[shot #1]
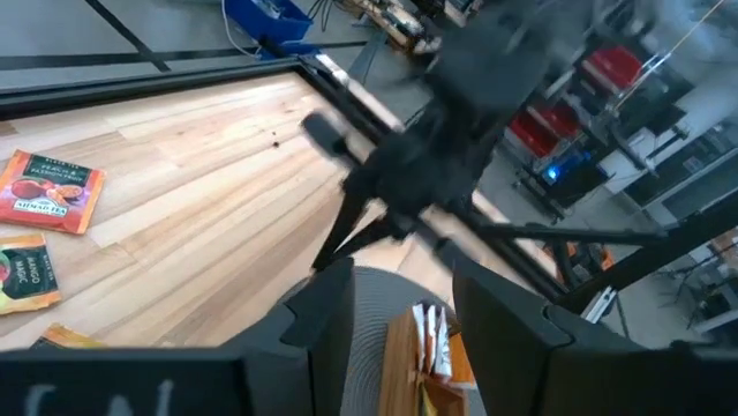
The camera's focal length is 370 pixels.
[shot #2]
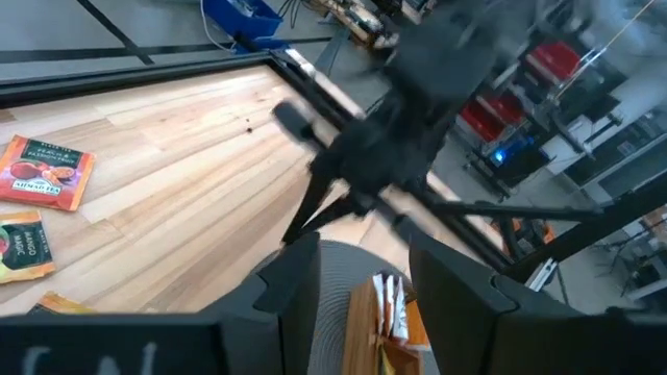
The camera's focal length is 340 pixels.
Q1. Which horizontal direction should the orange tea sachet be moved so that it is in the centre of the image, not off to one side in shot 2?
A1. right

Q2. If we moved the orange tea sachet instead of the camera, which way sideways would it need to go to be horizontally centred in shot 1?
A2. right

